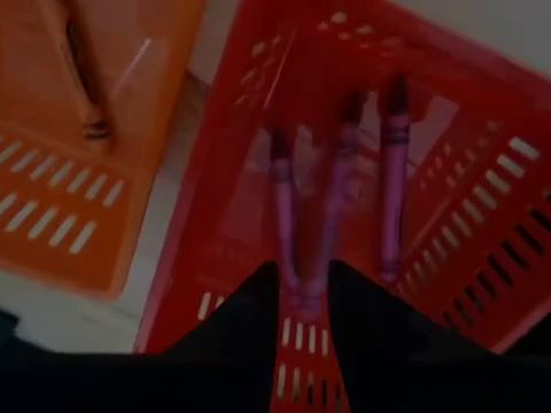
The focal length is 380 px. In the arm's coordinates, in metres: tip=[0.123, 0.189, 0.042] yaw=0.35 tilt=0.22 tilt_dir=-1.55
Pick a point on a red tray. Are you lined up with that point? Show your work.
Red tray: pixel (496, 207)
Spot straight below the gripper: (304, 180)
Gap right in the picture: about 0.072 m
Gap up in the picture: about -0.001 m
Picture right, in the arm's axes = (cos(yaw), sin(yaw)) = (cos(0.35), sin(0.35)) = (0.939, 0.343)
Picture up, in the arm's axes = (-sin(yaw), cos(yaw)) = (-0.343, 0.939)
Move = gap right * picture right + gap up * picture up = 0.072 * (0.939, 0.343) + (-0.001) * (-0.343, 0.939) = (0.068, 0.024) m
Target = tip + move = (0.123, 0.189) + (0.068, 0.024) = (0.191, 0.213) m
Distance to move = sqrt(0.068^2 + 0.024^2) = 0.072 m
Lined up (within 0.02 m)? 0.072 >= 0.02, so no
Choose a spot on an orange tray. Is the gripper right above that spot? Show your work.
Orange tray: pixel (14, 172)
Spot straight below the gripper: (304, 180)
Gap right in the picture: about -0.111 m
Gap up in the picture: about 0.010 m
Picture right, in the arm's axes = (cos(yaw), sin(yaw)) = (cos(0.35), sin(0.35)) = (0.939, 0.343)
Picture up, in the arm's axes = (-sin(yaw), cos(yaw)) = (-0.343, 0.939)
Move = gap right * picture right + gap up * picture up = -0.111 * (0.939, 0.343) + 0.010 * (-0.343, 0.939) = (-0.108, -0.029) m
Target = tip + move = (0.123, 0.189) + (-0.108, -0.029) = (0.015, 0.160) m
Distance to move = sqrt((-0.108)^2 + (-0.029)^2) = 0.112 m
Lined up (within 0.02 m)? 0.112 >= 0.02, so no
